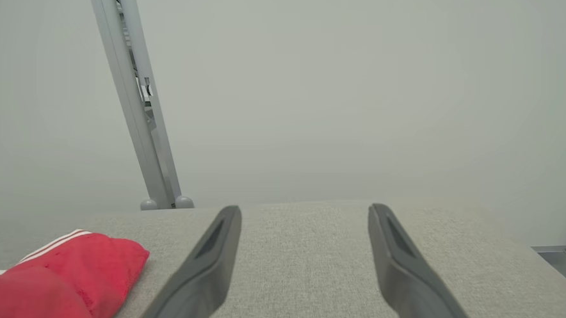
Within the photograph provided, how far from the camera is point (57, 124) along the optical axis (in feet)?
2.11

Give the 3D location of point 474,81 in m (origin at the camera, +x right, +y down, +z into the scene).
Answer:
(0.360, -0.146, 0.581)

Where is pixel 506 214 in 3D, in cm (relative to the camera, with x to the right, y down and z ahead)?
(50.6, 12.6, 69.6)

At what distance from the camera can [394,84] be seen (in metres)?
0.59

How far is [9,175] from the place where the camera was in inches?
27.32

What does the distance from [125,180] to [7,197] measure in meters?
0.28

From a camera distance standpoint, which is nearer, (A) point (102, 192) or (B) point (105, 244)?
(B) point (105, 244)

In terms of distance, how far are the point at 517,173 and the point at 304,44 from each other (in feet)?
1.72

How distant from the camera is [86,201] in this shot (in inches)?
28.36

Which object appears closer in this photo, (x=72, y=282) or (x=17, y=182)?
(x=72, y=282)

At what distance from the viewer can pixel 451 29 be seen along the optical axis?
0.55m

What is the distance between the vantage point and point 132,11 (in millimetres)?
565

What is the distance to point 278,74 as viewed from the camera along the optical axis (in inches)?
23.64

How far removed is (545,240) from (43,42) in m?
1.14

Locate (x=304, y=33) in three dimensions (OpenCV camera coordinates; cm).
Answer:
(3.7, -22.4, 56.8)

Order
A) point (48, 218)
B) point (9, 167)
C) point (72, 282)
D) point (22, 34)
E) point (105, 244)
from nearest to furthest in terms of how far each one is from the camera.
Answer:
1. point (72, 282)
2. point (105, 244)
3. point (48, 218)
4. point (22, 34)
5. point (9, 167)

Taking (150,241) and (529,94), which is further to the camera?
(529,94)

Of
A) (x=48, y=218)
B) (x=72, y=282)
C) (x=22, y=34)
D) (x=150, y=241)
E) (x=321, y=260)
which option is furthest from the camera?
(x=22, y=34)

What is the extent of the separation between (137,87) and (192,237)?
1.298ft

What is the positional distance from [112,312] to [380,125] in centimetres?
53.7

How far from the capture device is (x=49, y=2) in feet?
1.81

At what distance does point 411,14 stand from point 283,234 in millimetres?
446

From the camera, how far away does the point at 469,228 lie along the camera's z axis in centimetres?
35.0
